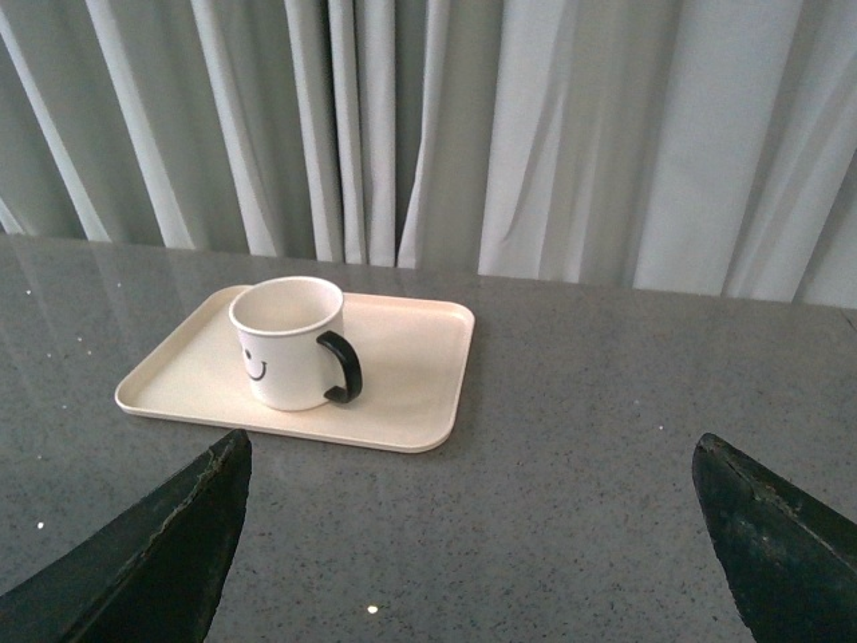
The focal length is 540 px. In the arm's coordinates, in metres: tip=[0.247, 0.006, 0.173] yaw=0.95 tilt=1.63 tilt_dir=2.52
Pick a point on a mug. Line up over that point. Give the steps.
Mug: pixel (301, 365)
Going straight down, the gripper lands: below the picture
Error right in the picture ≈ -0.114 m
Error up in the picture ≈ 0.288 m
Picture right, in the arm's axes = (cos(yaw), sin(yaw)) = (cos(0.95), sin(0.95)) = (0.582, 0.813)
Picture up, in the arm's axes = (-sin(yaw), cos(yaw)) = (-0.813, 0.582)
Move = error right * picture right + error up * picture up = -0.114 * (0.582, 0.813) + 0.288 * (-0.813, 0.582) = (-0.300, 0.075) m
Goal = tip + move = (0.247, 0.006) + (-0.300, 0.075) = (-0.053, 0.081) m
Distance to move = sqrt((-0.300)^2 + 0.075^2) = 0.309 m
Lined up before the move (within 0.02 m)? 0.309 >= 0.02, so no
